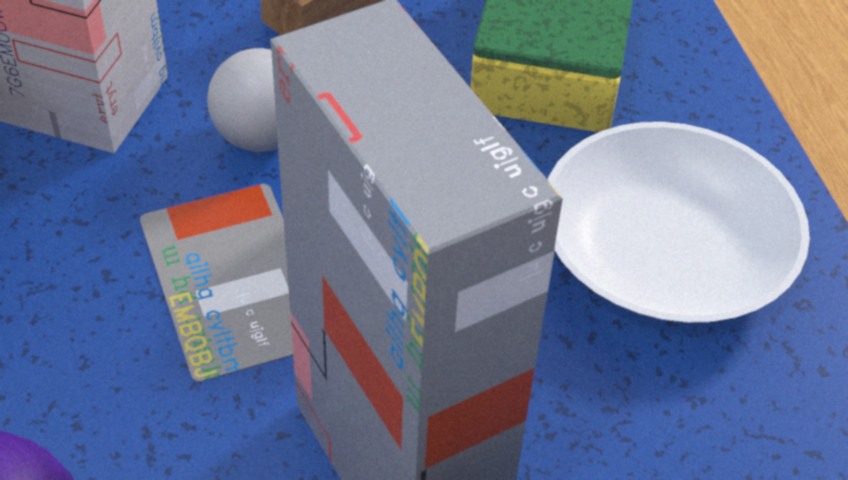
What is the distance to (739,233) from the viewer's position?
21.02 inches

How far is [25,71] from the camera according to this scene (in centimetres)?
53.6

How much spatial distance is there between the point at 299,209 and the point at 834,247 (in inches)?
9.97

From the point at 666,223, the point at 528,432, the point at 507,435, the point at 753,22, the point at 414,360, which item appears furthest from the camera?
the point at 753,22

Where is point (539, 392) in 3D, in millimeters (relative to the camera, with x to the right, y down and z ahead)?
(42, 56, 486)

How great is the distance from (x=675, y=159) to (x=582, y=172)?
0.136ft

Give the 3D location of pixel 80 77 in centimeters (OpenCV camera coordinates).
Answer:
(-13.6, -6.4, 52.8)

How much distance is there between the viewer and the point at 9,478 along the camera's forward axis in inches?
15.17

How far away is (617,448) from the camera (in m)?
0.472

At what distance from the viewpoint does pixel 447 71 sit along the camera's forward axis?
0.341 m

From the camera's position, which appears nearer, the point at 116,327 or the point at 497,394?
the point at 497,394

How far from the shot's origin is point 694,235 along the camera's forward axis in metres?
0.533

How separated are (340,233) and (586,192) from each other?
0.205 meters

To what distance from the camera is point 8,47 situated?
1.735 feet

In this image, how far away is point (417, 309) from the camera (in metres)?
0.322

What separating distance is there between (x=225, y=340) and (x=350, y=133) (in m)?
0.190

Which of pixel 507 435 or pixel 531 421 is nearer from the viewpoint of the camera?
pixel 507 435

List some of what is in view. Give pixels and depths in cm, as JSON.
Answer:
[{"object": "bowl", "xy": [678, 222], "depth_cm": 53.7}]
